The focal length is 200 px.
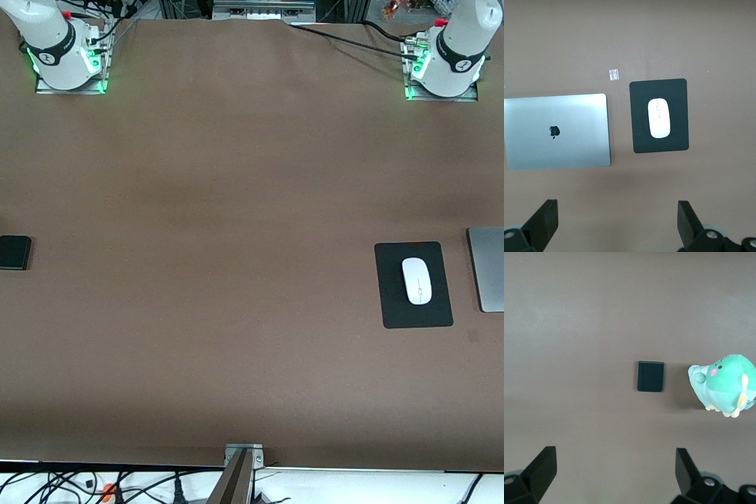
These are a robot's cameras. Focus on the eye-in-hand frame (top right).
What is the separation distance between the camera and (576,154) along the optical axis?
596 millimetres

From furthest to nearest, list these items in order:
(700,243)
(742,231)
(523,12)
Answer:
(742,231), (523,12), (700,243)

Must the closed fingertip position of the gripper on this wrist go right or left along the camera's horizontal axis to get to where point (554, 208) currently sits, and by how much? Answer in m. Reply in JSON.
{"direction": "left", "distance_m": 0.045}

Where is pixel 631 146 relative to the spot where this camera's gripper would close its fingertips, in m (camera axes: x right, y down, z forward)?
(0.015, -0.003, 0.435)

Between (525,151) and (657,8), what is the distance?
0.553 meters

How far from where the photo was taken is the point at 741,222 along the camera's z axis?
61.8 cm

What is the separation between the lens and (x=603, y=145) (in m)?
0.592

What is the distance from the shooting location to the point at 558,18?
22.18 inches

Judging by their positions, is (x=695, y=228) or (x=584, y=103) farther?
(x=584, y=103)

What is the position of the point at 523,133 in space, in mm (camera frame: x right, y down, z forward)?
(-309, 21, 591)

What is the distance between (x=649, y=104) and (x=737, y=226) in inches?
18.46

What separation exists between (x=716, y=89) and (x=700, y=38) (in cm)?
14.7

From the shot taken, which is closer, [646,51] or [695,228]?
[695,228]

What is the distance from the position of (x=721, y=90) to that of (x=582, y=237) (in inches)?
24.01

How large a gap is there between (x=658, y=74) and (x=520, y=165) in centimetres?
48.4

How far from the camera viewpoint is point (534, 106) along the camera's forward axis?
22.93 inches

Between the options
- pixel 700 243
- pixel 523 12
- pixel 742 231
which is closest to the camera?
pixel 700 243

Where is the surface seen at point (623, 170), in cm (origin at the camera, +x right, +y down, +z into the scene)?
(-1.9, 13.2, 60.5)

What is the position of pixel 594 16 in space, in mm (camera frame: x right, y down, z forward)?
(-99, -303, 562)

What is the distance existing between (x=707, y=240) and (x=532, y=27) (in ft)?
2.139

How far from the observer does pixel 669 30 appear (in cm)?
56.4

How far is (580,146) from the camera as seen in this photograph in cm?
59.3

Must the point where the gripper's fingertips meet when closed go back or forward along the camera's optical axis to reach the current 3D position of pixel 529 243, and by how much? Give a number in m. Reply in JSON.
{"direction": "back", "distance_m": 0.052}

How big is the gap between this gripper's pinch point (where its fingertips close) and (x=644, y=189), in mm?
467

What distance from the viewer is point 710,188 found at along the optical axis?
0.608 m

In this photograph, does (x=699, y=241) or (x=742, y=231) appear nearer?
(x=699, y=241)

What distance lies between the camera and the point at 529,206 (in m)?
0.620
